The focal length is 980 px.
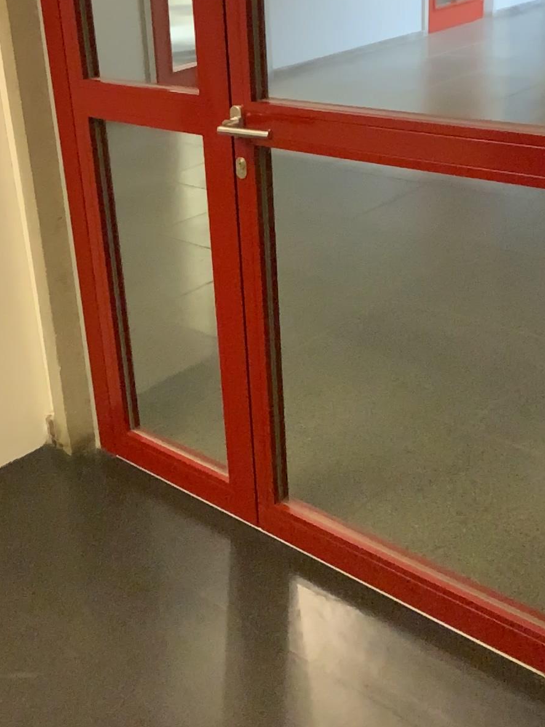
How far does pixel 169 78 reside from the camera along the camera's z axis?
266 cm

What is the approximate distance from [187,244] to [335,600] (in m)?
1.38

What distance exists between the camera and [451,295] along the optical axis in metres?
3.79

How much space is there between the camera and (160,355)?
130 inches

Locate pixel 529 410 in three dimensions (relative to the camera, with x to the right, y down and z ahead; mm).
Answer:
(767, 139, 2998)

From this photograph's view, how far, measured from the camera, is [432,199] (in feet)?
15.8

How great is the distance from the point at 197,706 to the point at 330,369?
1.48m

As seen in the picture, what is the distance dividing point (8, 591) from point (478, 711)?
1088 mm

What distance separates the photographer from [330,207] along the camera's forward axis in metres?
4.73

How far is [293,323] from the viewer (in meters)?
3.62

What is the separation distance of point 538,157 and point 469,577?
107cm

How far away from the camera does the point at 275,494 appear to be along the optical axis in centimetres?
262

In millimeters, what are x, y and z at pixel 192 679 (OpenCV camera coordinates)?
(-166, 643, 2070)

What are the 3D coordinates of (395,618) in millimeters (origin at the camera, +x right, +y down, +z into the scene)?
(263, 547, 2189)

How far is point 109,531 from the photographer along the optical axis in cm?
255

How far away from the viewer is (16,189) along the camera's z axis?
258cm

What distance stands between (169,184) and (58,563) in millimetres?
1264

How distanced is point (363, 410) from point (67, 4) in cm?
147
